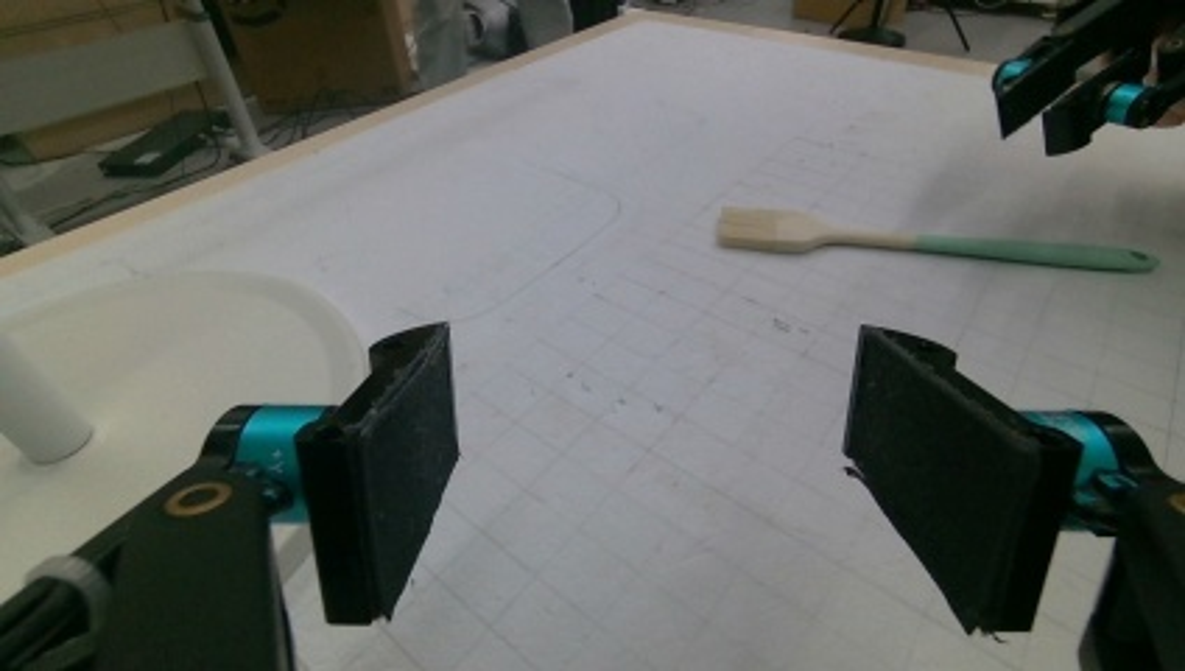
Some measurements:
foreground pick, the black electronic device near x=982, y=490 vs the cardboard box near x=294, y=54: the black electronic device
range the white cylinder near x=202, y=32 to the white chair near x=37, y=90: 39.4 centimetres
